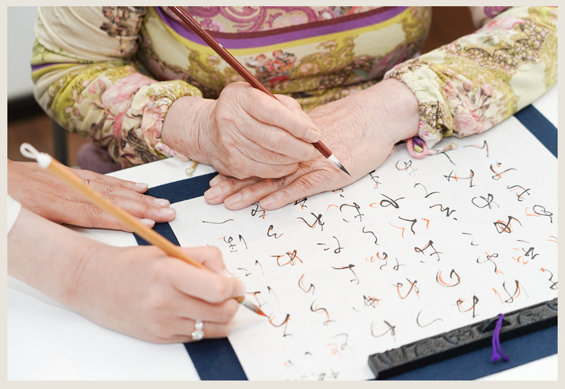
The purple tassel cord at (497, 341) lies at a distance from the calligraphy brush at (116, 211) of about 0.293 metres.
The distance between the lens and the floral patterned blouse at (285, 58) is 0.793 metres.
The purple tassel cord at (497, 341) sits 0.568 metres from the camera.
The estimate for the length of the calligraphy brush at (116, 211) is 0.201 metres.
